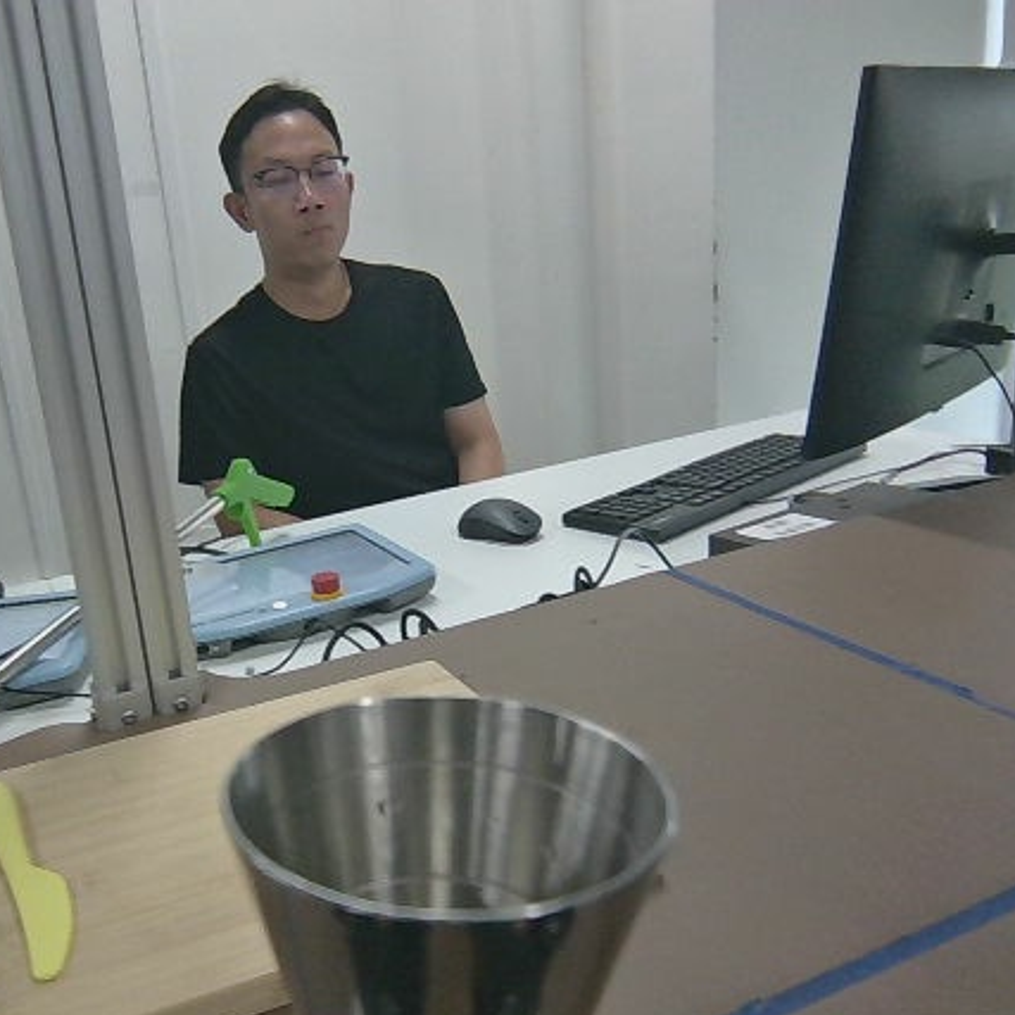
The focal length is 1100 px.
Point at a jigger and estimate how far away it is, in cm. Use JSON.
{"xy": [452, 854], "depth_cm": 14.4}
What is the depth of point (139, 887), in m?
0.488
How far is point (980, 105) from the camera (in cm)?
98.8
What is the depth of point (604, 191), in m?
2.520
